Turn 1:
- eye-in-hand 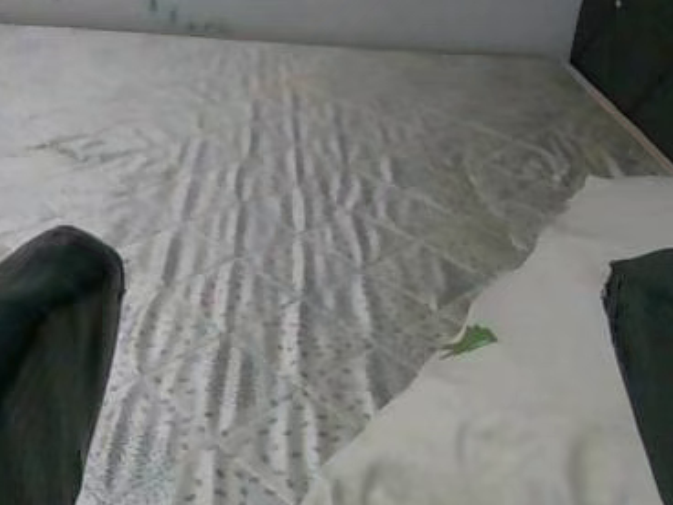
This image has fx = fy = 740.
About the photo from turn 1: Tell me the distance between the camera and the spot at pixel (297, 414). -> 63.1 centimetres
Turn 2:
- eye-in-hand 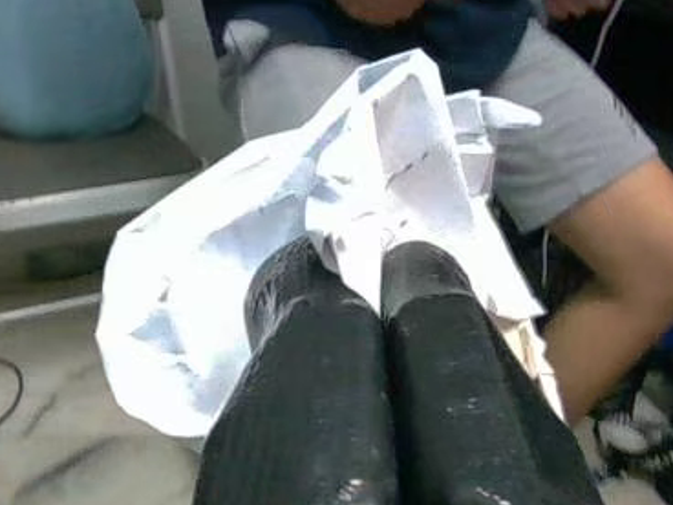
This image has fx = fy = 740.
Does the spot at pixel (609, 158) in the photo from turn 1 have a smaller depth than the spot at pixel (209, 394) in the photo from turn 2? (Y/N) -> N
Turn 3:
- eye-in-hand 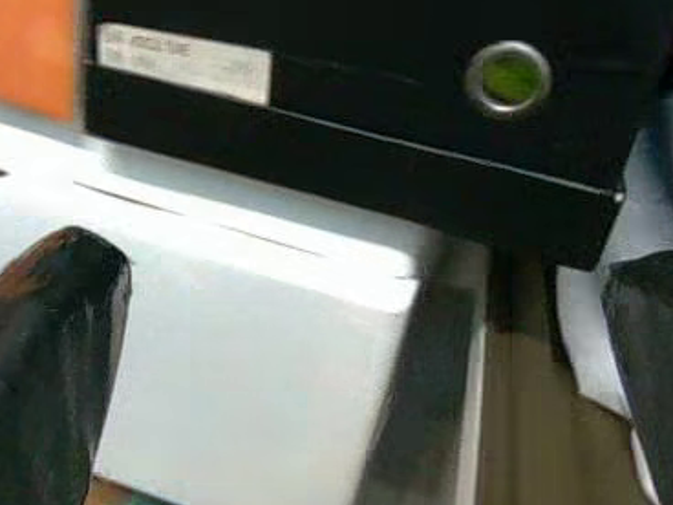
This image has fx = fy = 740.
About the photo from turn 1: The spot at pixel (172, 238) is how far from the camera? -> 83.6 centimetres
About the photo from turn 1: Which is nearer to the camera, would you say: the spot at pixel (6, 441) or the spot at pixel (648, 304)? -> the spot at pixel (6, 441)
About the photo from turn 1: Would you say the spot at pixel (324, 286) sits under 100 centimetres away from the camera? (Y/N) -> Y
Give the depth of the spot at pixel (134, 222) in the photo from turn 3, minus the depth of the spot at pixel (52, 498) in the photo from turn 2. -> -73.4 centimetres
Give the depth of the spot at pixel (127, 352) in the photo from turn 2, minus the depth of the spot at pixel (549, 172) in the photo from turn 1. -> -96.7 centimetres
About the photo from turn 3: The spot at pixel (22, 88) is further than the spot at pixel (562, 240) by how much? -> 4.7 centimetres
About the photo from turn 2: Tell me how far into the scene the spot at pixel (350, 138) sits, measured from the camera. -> 10.2 centimetres
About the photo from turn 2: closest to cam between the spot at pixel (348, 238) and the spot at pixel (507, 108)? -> the spot at pixel (348, 238)
